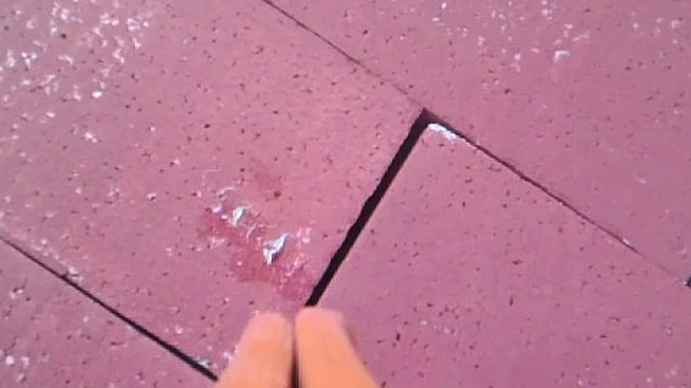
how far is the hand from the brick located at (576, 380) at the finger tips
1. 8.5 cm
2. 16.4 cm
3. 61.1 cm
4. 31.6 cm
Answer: 2.
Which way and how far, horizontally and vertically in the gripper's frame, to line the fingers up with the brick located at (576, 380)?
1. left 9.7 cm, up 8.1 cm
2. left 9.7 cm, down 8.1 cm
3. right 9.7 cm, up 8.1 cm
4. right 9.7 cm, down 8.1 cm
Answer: 4.
